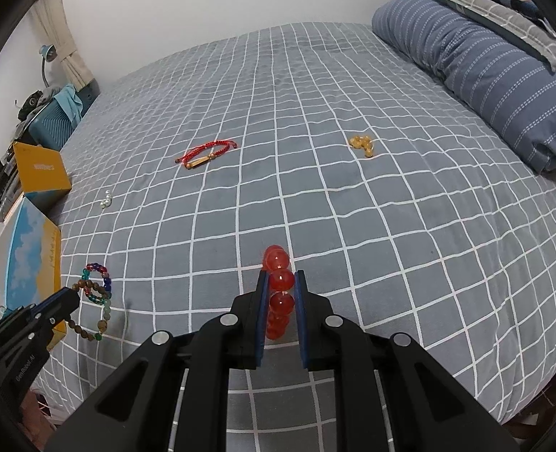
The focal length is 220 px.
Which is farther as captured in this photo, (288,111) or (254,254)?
(288,111)

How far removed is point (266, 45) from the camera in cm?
62.5

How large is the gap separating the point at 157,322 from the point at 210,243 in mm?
100

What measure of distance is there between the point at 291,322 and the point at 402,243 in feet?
0.413

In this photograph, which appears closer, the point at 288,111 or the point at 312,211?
the point at 312,211

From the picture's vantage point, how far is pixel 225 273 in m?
0.199

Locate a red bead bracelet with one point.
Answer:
[278, 280]

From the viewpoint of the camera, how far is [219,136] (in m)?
0.340

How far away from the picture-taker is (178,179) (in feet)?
0.944

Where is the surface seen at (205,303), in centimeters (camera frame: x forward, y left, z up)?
(18.6, 6.7, -7.0)

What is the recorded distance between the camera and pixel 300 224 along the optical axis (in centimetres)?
21.6

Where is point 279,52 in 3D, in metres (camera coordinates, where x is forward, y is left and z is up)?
(0.597, -0.002, 0.598)

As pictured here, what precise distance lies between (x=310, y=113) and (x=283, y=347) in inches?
13.69

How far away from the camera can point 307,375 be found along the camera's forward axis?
5.67 inches

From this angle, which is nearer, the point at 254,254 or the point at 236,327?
the point at 236,327

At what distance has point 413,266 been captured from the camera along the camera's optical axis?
0.174 metres

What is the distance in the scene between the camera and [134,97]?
647mm

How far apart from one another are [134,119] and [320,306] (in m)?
0.721
